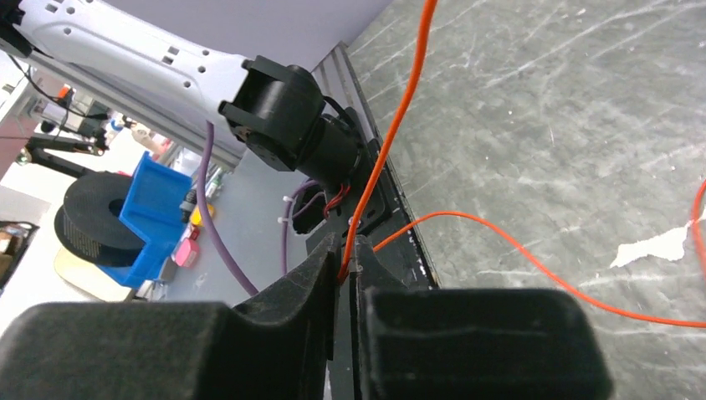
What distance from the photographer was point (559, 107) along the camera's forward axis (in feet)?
0.898

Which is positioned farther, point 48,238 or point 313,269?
point 48,238

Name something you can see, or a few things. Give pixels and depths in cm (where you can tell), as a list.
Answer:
- orange cable [406, 100]
- counter [541, 125]: 27.8 cm

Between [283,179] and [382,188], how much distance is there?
0.213 m

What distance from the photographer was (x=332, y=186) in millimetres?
403

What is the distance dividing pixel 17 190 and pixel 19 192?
1.3cm

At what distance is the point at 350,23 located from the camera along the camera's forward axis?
0.596 metres

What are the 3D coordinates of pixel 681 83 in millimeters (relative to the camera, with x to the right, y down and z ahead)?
(206, -73, 221)

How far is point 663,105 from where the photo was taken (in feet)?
0.728

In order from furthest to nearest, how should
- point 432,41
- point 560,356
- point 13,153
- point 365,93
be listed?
point 13,153, point 365,93, point 432,41, point 560,356

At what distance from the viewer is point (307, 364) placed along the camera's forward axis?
0.189 feet

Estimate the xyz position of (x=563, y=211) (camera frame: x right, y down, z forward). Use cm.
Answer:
(14.0, 0.7, 23.7)

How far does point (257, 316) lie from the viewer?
6.8 cm

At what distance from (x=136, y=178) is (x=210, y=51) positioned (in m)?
0.506

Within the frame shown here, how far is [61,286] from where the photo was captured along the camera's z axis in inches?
89.38

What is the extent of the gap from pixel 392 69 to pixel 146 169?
0.573m

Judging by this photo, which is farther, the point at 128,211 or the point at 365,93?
the point at 128,211

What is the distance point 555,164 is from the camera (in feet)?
0.839
